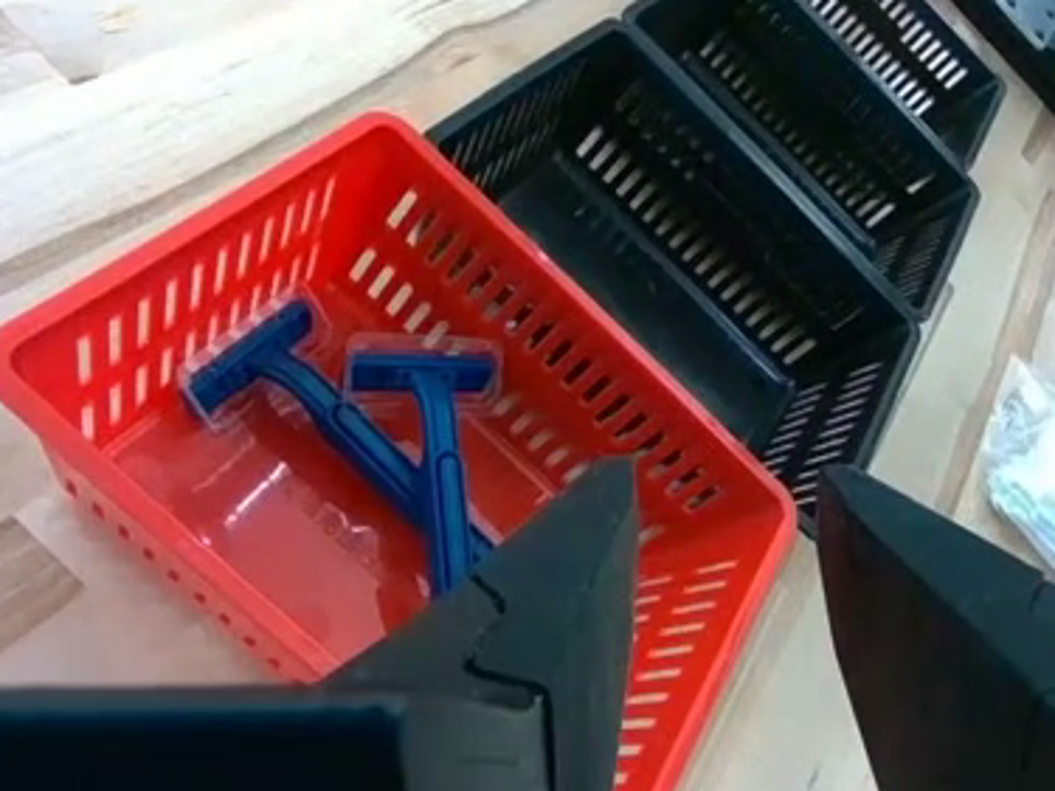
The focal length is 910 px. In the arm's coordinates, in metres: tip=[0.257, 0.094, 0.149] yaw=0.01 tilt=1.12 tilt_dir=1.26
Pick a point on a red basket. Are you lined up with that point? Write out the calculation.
Red basket: at (361, 229)
Spot straight below the gripper: (344, 764)
Error right in the picture ~ -0.034 m
Error up in the picture ~ 0.123 m
Picture right, in the arm's axes = (cos(yaw), sin(yaw)) = (cos(0.01), sin(0.01)) = (1.000, 0.010)
Picture up, in the arm's axes = (-sin(yaw), cos(yaw)) = (-0.010, 1.000)
Move = error right * picture right + error up * picture up = -0.034 * (1.000, 0.010) + 0.123 * (-0.010, 1.000) = (-0.035, 0.123) m
New position = tip + move = (0.257, 0.094) + (-0.035, 0.123) = (0.222, 0.217) m
Distance to move = sqrt((-0.035)**2 + 0.123**2) = 0.128 m
Lined up (within 0.02 m)? 0.128 >= 0.02, so no
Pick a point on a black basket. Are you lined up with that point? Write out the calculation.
Black basket: at (648, 195)
Spot straight below the gripper: (344, 764)
Error right in the picture ~ 0.064 m
Error up in the picture ~ 0.202 m
Picture right, in the arm's axes = (cos(yaw), sin(yaw)) = (cos(0.01), sin(0.01)) = (1.000, 0.010)
Picture up, in the arm's axes = (-sin(yaw), cos(yaw)) = (-0.010, 1.000)
Move = error right * picture right + error up * picture up = 0.064 * (1.000, 0.010) + 0.202 * (-0.010, 1.000) = (0.062, 0.203) m
New position = tip + move = (0.257, 0.094) + (0.062, 0.203) = (0.319, 0.297) m
Distance to move = sqrt(0.062**2 + 0.203**2) = 0.212 m
Lined up (within 0.02 m)? 0.212 >= 0.02, so no
